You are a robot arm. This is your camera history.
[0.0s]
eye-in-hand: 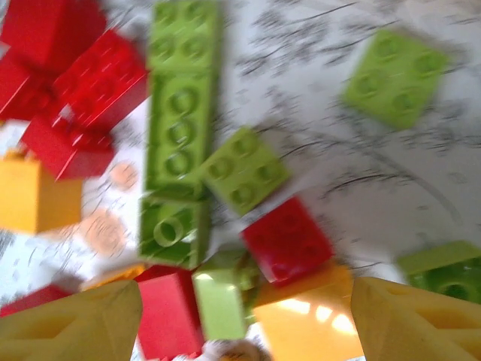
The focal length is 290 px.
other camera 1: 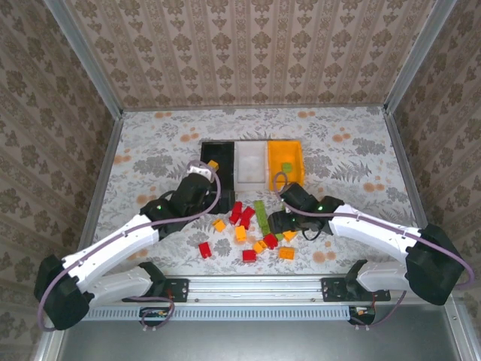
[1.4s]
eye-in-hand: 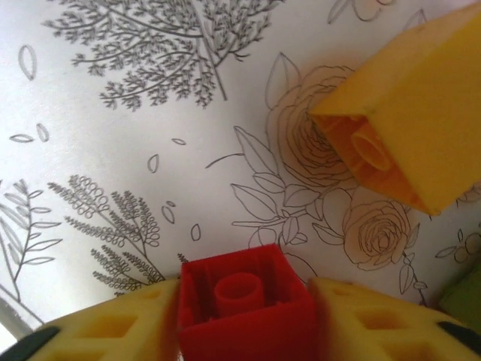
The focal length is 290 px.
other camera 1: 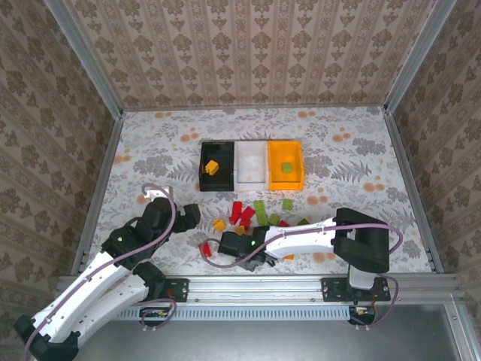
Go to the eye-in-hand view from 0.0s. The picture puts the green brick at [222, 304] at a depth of 13 cm.
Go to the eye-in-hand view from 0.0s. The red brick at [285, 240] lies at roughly 13 cm from the camera.
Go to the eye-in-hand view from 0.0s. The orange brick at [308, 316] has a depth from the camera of 12 cm.
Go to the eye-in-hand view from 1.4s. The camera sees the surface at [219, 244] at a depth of 9 cm.
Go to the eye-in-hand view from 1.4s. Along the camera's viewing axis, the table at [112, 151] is 8 cm out.
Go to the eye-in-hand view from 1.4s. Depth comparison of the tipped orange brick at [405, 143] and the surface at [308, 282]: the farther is the surface at [308, 282].
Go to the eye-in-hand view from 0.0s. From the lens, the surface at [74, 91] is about 15 cm away.
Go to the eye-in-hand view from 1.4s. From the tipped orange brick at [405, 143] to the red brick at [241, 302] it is 5 cm.
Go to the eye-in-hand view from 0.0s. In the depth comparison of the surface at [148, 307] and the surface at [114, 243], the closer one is the surface at [148, 307].
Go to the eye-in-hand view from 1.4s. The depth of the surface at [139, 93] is 8 cm.
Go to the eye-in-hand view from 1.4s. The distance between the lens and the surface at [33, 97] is 8 cm.
